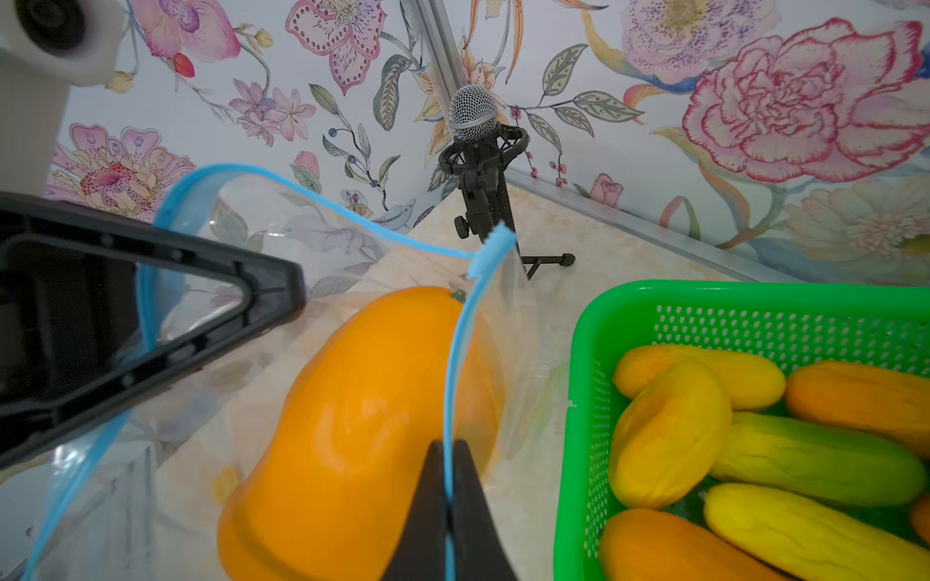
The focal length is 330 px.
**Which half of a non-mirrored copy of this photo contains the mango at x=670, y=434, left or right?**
right

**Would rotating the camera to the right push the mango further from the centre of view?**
no

